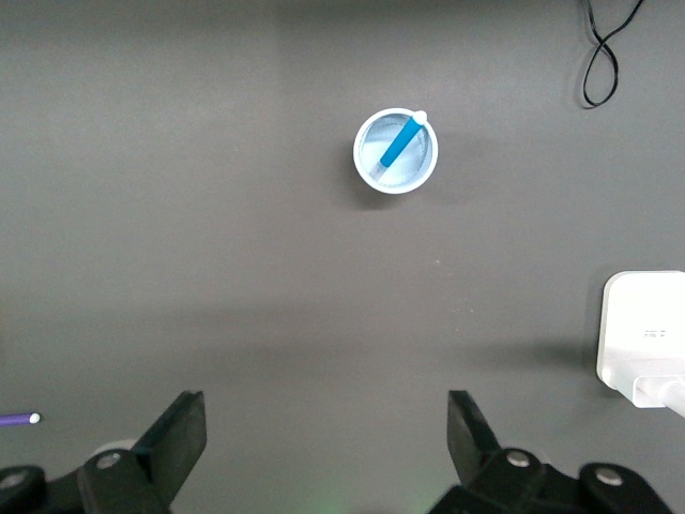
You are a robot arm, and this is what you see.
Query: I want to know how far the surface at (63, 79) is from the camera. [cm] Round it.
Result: 55 cm
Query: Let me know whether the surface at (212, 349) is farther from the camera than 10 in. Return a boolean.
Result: True
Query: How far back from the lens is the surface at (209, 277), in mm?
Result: 592 mm
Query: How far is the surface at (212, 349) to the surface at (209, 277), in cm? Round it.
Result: 11 cm
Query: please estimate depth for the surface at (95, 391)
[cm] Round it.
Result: 64 cm
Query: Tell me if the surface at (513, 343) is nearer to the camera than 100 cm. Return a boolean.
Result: True
